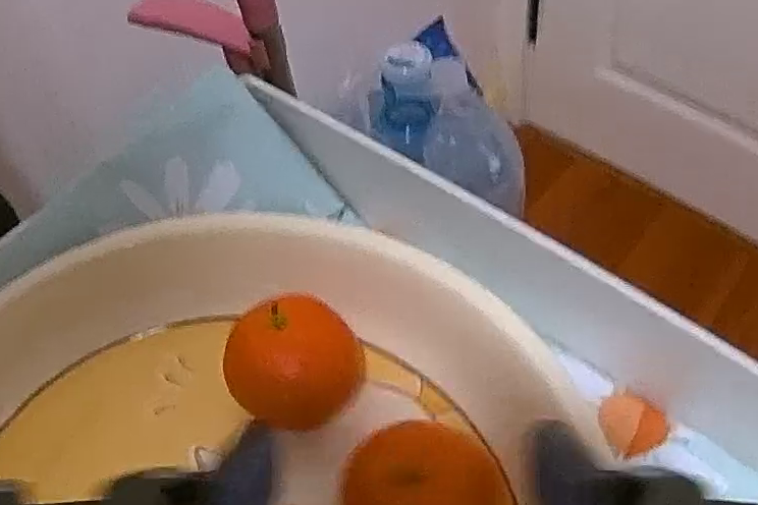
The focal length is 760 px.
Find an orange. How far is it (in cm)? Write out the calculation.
Pixel: (294, 359)
Edges: (244, 314), (340, 410)
Span in the image = √((340 - 244)² + (410 - 314)²) = 136 px
Physical span ≈ 3.5 cm
Depth = focal length · physical span / span in the image = 760 · 3.5 / 136 = 19.6 cm
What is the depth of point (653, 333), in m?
0.191
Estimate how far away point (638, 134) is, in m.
1.268
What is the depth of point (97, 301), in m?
0.216
